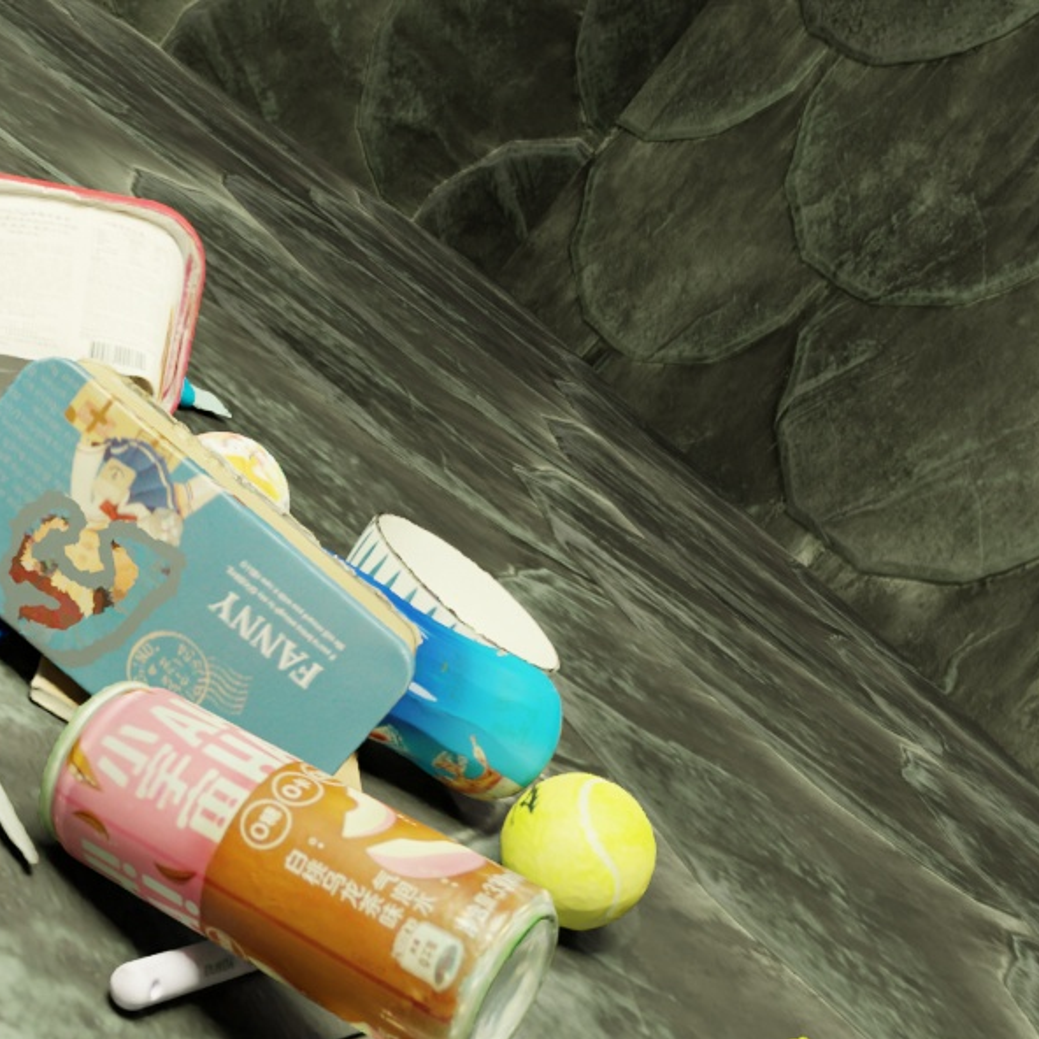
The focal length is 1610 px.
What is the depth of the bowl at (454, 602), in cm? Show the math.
Edges: (362, 530), (560, 664)
Physical size ≈ 11.8 cm
Apparent size = √((560 − 362)² + (664 − 530)²) = 239 px
Depth = focal length × physical size / apparent size = 1610 × 11.8 / 239 = 79.5 cm
